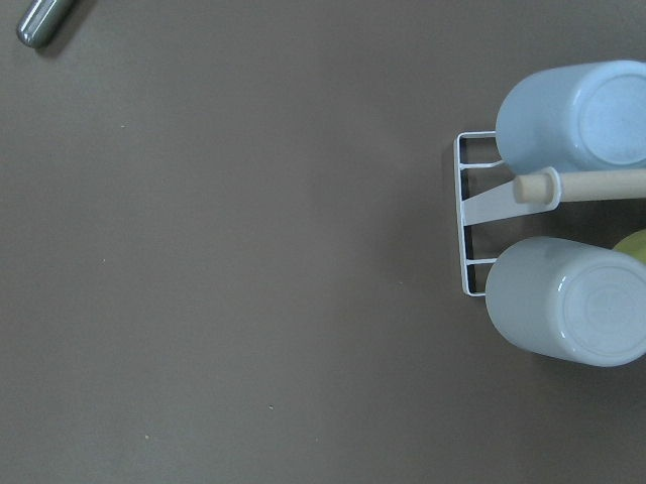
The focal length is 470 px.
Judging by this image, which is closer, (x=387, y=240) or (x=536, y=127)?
(x=536, y=127)

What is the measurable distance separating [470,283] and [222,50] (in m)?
0.269

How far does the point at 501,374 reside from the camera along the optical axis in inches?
14.48

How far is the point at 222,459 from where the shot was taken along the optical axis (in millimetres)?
368

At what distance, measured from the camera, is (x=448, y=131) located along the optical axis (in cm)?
36.6

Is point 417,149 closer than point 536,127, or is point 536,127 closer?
point 536,127

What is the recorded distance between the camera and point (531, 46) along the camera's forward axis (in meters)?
0.365

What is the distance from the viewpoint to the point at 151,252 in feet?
1.219

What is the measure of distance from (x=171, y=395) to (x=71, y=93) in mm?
254

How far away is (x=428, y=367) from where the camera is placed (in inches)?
14.50

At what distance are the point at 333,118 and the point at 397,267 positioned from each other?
12.8cm

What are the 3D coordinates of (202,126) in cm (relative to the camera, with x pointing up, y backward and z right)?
(9.4, -37.2, -9.6)

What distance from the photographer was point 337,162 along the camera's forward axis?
0.369 meters

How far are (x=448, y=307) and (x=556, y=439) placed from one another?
13.4 cm

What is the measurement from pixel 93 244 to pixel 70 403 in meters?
0.129

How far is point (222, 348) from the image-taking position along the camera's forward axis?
37.0 cm

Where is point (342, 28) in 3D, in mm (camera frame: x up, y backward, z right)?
(172, -372, 15)

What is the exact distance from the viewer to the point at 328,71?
0.371 meters

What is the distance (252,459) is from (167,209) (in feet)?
0.682

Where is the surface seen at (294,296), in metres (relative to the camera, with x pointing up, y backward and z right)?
(-0.041, -0.369, -0.023)

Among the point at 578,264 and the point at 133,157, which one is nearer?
the point at 578,264
